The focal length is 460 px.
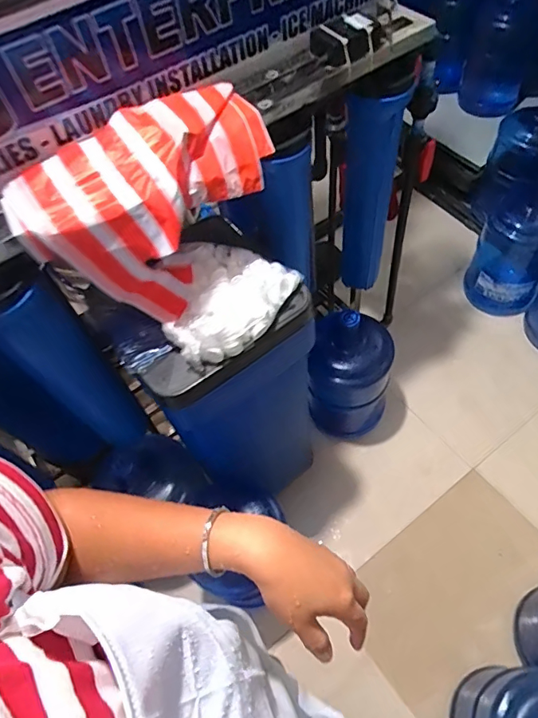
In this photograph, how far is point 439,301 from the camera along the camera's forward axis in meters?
1.779

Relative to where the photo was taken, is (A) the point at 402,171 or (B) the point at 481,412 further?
(B) the point at 481,412

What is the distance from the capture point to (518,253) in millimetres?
1533

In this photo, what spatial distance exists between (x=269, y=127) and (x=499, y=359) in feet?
4.162

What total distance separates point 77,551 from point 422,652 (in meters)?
1.336

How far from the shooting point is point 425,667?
51.40 inches

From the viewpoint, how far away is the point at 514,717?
2.613 feet

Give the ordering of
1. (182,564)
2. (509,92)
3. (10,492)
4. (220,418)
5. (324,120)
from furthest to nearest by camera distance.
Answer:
(509,92) → (324,120) → (220,418) → (182,564) → (10,492)

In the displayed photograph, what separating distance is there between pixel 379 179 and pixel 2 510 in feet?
3.250

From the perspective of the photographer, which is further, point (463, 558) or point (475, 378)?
point (475, 378)

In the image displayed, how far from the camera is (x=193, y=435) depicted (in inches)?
36.34

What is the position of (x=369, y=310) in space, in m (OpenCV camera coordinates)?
(0.360, -0.168, 1.652)

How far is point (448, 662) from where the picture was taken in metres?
1.312

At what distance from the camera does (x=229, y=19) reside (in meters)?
0.747

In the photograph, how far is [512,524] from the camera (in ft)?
4.468

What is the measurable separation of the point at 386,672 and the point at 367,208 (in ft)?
4.203

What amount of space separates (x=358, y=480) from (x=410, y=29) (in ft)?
3.777

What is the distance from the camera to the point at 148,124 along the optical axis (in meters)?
0.687

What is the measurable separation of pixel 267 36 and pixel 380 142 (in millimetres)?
291

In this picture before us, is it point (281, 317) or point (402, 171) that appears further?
point (402, 171)

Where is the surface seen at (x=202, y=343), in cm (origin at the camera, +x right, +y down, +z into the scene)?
(-10.3, -2.2, 74.3)

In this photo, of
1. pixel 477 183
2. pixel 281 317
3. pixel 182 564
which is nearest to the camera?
pixel 182 564

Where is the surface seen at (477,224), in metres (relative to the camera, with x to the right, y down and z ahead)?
(0.920, -0.587, 2.045)
